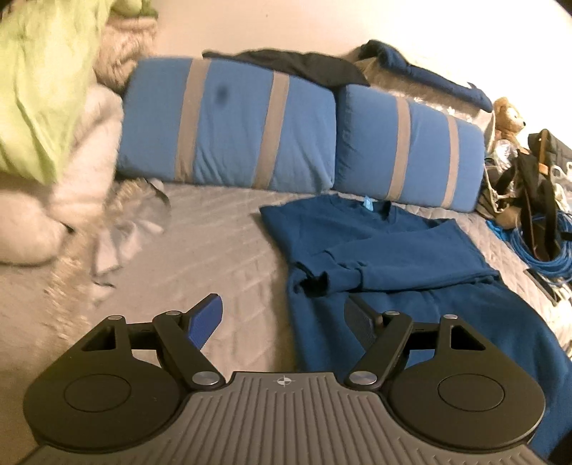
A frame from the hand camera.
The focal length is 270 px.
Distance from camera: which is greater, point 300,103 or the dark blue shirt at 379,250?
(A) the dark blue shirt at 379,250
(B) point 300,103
(B)

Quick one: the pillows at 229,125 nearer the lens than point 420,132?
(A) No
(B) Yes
(B)

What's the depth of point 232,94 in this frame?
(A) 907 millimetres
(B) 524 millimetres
(B)

